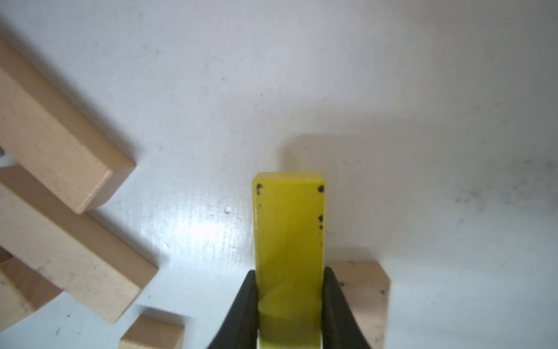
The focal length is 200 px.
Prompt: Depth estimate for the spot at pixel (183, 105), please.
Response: 3.7 in

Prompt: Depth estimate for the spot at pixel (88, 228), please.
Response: 4.0 in

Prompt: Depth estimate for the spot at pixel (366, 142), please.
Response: 4.0 in

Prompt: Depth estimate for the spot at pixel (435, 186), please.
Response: 4.2 in

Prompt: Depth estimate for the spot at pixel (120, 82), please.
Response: 3.7 in

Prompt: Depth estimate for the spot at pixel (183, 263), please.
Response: 4.4 in

